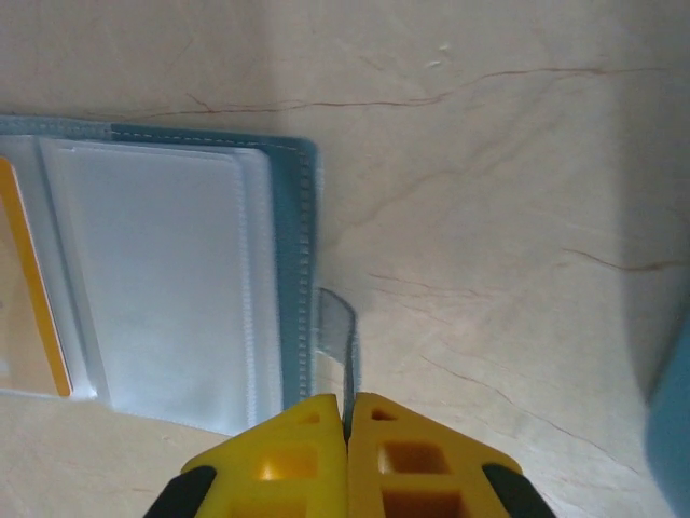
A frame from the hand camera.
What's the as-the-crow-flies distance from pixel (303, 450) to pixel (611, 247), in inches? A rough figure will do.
4 in.
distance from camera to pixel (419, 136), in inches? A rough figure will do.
4 in.
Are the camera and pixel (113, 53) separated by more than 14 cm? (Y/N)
N.
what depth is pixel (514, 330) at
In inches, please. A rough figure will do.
5 in.
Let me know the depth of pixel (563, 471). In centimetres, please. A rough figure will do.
14 cm.
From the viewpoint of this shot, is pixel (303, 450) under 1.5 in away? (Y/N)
N.
